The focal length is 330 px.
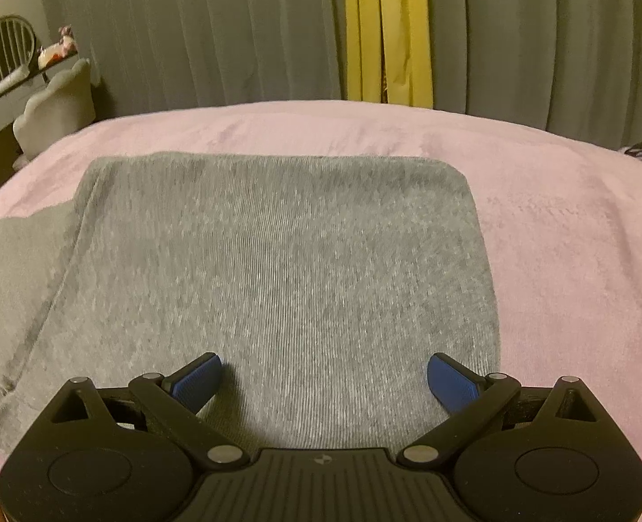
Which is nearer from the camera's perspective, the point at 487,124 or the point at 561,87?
the point at 487,124

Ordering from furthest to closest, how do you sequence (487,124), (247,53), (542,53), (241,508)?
(247,53) → (542,53) → (487,124) → (241,508)

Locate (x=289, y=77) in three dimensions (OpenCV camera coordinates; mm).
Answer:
(-126, -719, 1162)

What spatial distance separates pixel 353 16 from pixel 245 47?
1.765ft

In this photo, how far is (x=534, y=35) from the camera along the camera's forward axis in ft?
2.195

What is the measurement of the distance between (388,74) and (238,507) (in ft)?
3.377

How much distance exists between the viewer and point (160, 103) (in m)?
1.442

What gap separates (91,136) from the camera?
0.601 metres

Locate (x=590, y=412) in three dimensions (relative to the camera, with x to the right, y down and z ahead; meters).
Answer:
(0.070, 0.038, 0.059)

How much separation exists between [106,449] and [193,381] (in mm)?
56

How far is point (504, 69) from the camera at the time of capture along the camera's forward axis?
0.785 m

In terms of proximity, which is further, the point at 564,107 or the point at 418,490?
the point at 564,107

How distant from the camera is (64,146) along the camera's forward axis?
605 mm

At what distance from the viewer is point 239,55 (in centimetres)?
115.4

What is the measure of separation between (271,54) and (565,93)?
3.484ft

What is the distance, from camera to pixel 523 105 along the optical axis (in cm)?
83.5

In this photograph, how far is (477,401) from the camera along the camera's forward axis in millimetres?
74
